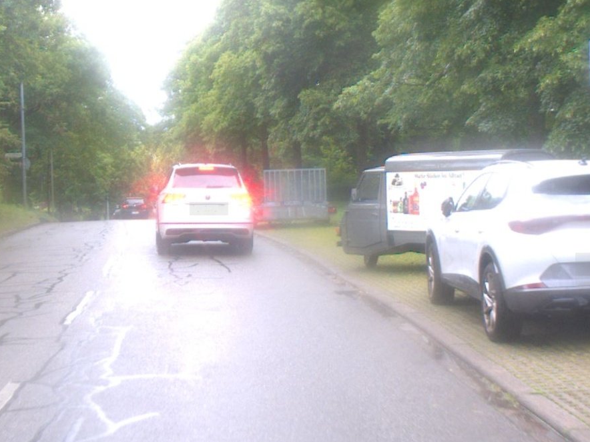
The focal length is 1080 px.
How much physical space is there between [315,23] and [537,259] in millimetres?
32378

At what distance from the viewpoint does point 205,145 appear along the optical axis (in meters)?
55.5

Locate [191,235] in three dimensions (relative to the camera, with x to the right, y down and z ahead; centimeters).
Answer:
(-187, 23, 1932)

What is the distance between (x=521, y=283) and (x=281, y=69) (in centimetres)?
3354

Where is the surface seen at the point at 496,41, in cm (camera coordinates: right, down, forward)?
(343, -292, 1838)

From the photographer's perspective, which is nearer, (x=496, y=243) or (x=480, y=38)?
(x=496, y=243)

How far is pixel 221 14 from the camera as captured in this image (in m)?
51.2

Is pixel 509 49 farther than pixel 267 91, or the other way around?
pixel 267 91

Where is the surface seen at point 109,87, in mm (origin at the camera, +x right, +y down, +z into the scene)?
(-11469, -7901, 66051)

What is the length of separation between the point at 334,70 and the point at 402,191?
87.9ft

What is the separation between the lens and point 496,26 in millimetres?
18343

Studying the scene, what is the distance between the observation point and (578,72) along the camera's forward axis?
16.5 metres

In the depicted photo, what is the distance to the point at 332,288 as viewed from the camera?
14.2 m

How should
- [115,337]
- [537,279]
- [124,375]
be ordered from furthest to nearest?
1. [115,337]
2. [537,279]
3. [124,375]

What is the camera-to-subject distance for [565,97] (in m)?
17.5

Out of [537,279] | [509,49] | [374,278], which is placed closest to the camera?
[537,279]

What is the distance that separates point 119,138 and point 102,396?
67.3 meters

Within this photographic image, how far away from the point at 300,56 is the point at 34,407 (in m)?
35.6

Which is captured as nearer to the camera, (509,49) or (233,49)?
(509,49)

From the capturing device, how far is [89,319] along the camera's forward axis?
36.6 feet

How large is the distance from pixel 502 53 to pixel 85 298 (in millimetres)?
8981

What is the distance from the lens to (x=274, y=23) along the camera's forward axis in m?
41.1

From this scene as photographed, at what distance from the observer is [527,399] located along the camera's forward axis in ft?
24.5
